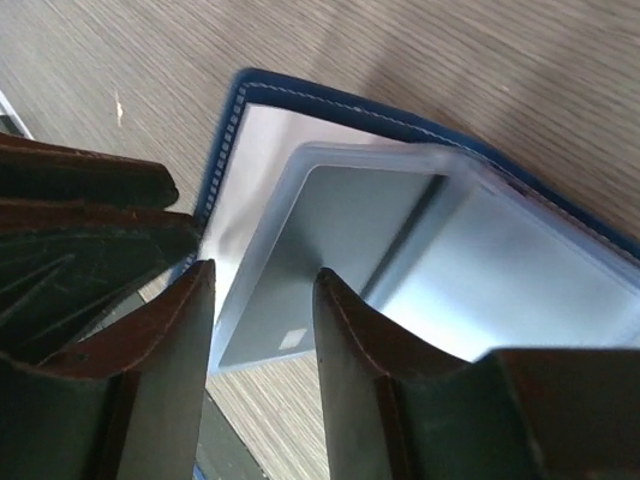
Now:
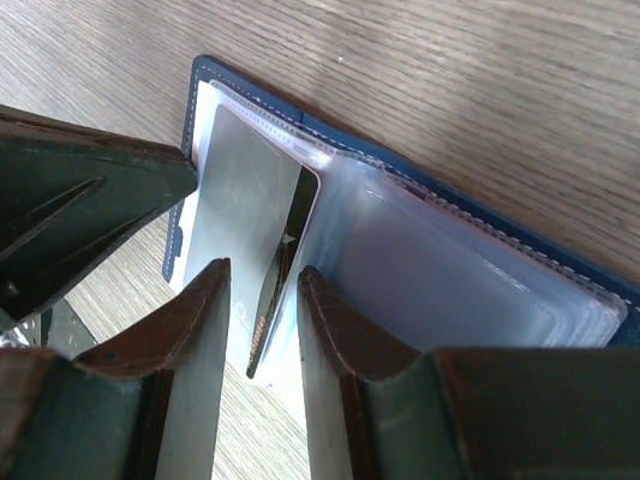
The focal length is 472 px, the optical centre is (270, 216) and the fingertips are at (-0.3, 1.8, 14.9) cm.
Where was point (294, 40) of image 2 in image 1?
[454, 60]
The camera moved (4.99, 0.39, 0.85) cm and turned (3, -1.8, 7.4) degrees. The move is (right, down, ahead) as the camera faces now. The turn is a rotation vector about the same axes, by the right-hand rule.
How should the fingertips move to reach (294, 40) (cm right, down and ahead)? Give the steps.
Same point in image 1: (454, 60)
Lens distortion: small
Corrected for the turn = (454, 60) rotated by (-3, 1.8, -7.4) degrees = (448, 62)
Parallax in x = 448 - 294 = 154 px
Pixels from centre = 448 - 270 = 178 px
Depth = (focal length * move right - pixels from centre * move ahead) / parallax = (472 * 4.99 - 178 * 0.85) / 154 = (2355.28 - 151.3) / 154 = 2203.98 / 154 = 14.3 cm
Right of the camera = (x - centre x) * depth / focal length = (294 - 270) * 14.3 / 472 = 0.7 cm
Down from the camera = (y - centre y) * depth / focal length = (40 - 216) * 14.3 / 472 = -5.3 cm
From the fingertips = (right, down, depth) - fingertips = (0.7, -5.3, 14.3) - (-0.3, 1.8, 14.9) = (1.0, -7.1, -0.6) cm
Between the fingers? no
